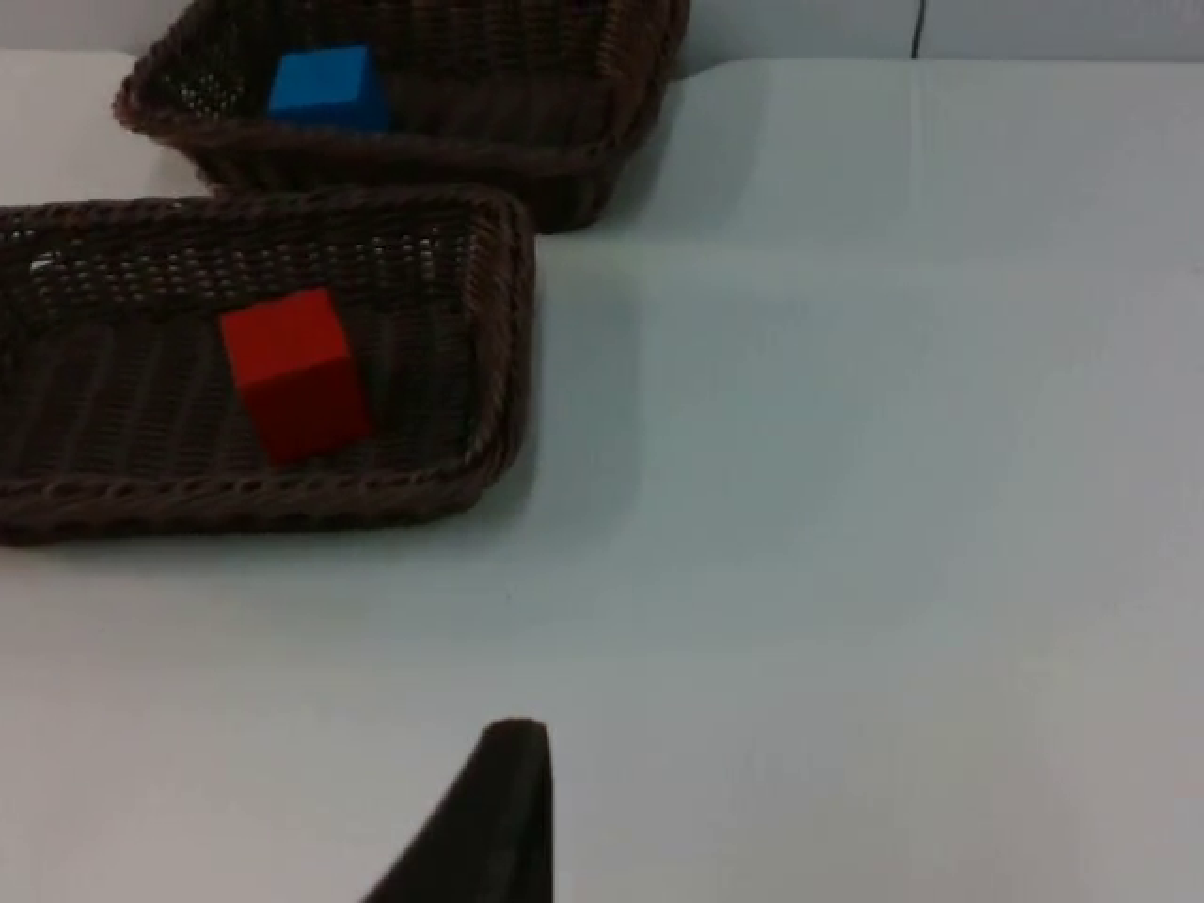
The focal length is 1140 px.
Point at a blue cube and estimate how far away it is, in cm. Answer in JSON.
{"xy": [332, 85], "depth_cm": 61.4}
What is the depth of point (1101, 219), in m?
0.605
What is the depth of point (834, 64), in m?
0.720
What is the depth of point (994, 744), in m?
0.415
